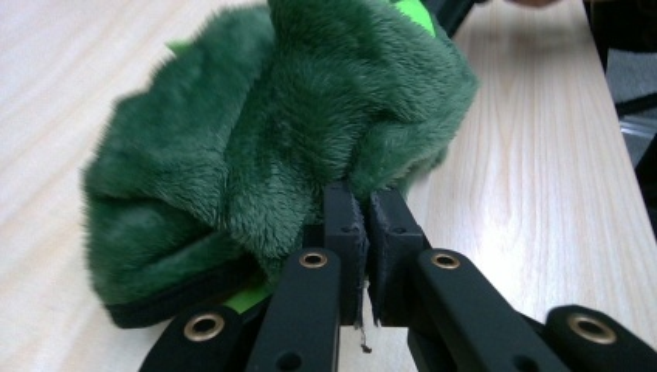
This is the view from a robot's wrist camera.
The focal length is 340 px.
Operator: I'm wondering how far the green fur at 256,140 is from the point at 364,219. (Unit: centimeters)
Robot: 5.0 centimeters.
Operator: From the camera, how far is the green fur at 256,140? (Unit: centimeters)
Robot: 11.9 centimeters.
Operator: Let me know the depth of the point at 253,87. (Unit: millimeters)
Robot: 123 millimeters.
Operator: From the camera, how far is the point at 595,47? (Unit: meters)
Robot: 0.254 meters.
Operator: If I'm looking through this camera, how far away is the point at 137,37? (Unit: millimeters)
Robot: 244 millimeters.
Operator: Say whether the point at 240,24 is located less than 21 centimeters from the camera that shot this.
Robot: Yes.
